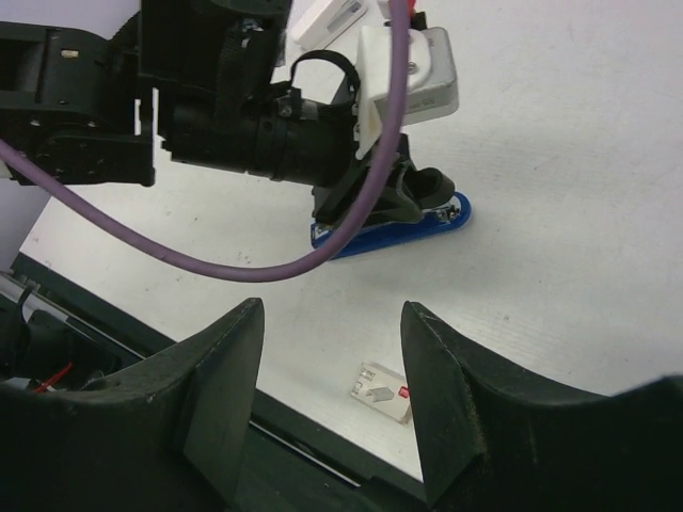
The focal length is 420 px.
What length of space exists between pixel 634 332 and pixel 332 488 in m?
0.270

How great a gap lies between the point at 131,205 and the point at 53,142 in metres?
0.420

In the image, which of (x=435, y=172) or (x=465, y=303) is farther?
(x=465, y=303)

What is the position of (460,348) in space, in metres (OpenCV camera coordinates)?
(0.028, 0.022, 0.096)

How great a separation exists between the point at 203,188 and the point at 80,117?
0.350 m

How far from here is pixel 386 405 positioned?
0.343m

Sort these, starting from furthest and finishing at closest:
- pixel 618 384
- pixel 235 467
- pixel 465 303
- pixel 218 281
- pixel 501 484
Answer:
pixel 218 281 → pixel 465 303 → pixel 618 384 → pixel 235 467 → pixel 501 484

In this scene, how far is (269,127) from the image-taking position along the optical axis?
9.77 inches

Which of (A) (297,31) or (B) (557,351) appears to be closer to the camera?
(B) (557,351)

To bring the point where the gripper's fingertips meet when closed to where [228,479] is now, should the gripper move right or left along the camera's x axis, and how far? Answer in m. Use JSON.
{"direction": "left", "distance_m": 0.024}

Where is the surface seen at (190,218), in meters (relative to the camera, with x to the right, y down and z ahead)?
(-0.192, -0.047, 0.540)

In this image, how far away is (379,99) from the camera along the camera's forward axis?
215mm

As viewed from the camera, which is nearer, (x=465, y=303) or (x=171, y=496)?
(x=171, y=496)

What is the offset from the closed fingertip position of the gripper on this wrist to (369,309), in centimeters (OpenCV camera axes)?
(3.2, 3.4, 24.9)

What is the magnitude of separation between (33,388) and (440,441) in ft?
1.896

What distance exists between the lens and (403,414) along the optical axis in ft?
1.100

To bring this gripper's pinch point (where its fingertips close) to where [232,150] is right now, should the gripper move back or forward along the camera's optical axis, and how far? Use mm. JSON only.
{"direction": "forward", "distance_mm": 101}

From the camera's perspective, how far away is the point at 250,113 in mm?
241

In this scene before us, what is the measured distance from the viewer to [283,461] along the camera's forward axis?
1.249ft

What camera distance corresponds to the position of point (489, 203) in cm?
38.9

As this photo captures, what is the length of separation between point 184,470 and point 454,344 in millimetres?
62

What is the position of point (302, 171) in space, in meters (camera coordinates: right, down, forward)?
(-0.024, -0.054, 0.271)

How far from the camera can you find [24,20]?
0.651 m

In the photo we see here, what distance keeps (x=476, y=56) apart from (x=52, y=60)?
1.316 ft

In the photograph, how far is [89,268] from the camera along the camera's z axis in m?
0.586

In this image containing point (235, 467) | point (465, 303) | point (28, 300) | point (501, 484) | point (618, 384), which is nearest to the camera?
point (501, 484)

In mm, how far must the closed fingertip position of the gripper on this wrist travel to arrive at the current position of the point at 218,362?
62
